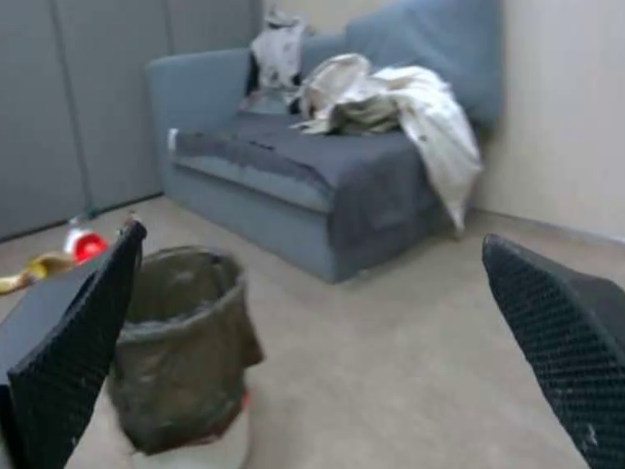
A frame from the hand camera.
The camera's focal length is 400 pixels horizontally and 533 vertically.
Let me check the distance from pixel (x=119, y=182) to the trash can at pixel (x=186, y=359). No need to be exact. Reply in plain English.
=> 1.7 m
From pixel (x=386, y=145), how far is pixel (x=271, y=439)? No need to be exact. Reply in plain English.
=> About 0.8 m, straight-line.
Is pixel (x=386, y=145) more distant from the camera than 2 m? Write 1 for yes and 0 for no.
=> 0
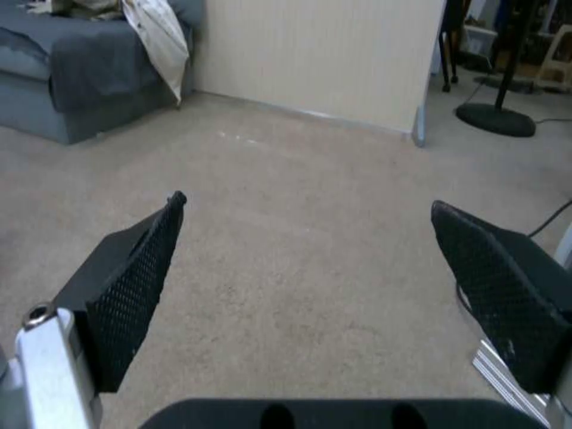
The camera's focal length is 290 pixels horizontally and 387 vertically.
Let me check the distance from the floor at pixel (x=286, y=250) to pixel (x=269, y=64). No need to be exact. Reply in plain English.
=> 1.0 m
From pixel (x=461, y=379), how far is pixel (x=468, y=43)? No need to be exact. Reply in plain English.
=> About 3.5 m, straight-line.
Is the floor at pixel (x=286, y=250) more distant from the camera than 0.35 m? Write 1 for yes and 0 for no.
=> 1
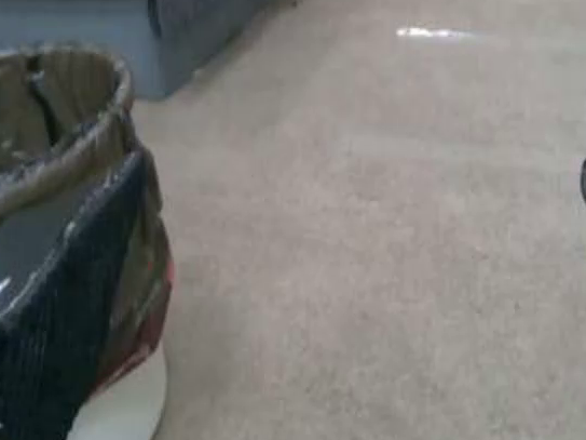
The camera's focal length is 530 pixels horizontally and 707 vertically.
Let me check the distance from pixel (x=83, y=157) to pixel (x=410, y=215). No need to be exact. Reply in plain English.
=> 0.5 m
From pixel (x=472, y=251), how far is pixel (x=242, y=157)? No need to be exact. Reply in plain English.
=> About 0.4 m, straight-line.
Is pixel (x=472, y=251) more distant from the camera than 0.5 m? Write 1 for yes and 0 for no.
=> 1
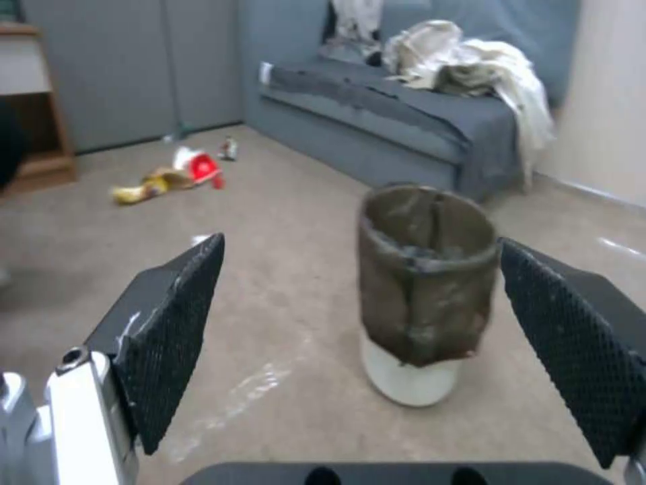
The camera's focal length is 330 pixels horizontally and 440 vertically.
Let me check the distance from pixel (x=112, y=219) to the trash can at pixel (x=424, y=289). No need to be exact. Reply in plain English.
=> 1.0 m
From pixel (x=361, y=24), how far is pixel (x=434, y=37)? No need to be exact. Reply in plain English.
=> About 0.5 m, straight-line.
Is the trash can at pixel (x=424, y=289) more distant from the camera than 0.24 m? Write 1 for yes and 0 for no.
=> 1
